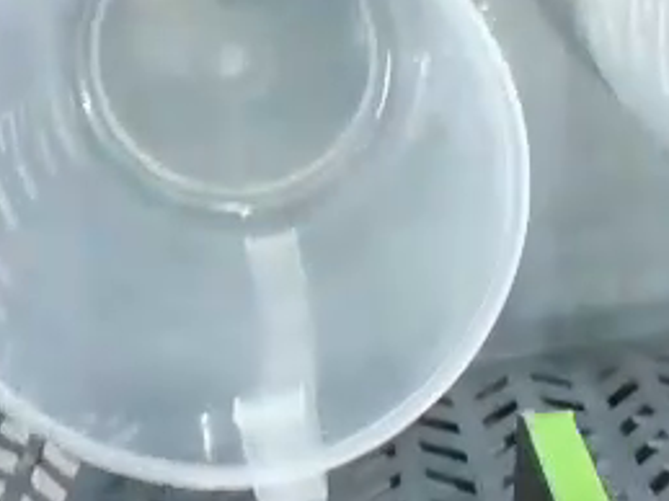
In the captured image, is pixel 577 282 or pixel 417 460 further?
pixel 577 282

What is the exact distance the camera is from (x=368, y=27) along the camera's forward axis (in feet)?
0.752

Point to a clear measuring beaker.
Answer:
(202, 249)

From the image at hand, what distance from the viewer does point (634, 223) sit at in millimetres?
261

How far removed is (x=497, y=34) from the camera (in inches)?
9.44

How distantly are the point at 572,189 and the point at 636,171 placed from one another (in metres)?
0.020

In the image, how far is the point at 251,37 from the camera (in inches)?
9.01

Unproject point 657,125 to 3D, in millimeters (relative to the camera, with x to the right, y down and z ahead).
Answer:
(73, -27, 201)

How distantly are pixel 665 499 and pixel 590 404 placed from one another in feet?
0.145

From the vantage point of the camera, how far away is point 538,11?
0.238 m

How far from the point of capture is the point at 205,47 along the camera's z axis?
0.751 ft

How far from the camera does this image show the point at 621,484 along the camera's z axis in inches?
8.52

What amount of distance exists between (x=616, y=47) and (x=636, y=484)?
0.336 feet

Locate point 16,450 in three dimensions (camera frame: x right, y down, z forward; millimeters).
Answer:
(-87, 57, 246)

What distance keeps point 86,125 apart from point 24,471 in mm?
97

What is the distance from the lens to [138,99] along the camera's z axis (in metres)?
0.233
